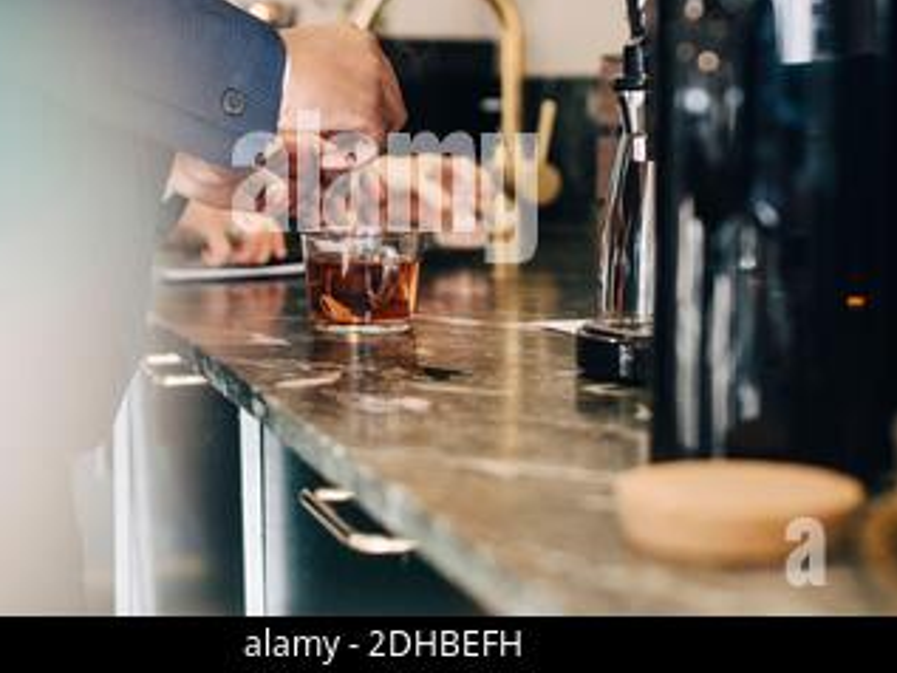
In three-dimensional space, how far apart are point column 482, row 117 and the glass of tea at column 363, row 281?
Options: 0.92 m | 1.84 m | 3.70 m

0.92 m

In three-dimensional space, how far apart are point column 420, row 171 and point column 739, row 371?
Options: 0.40 m | 0.64 m

0.64 m

If you measured from the camera, how much farther would point column 482, row 117 be than point column 889, row 298?
Options: 1.42 m | 6.39 m | 3.87 m | 2.34 m

1.42 m

Distance from camera to the glass of tea at column 363, row 281: does it exceed 3 m?
Options: No | Yes

No

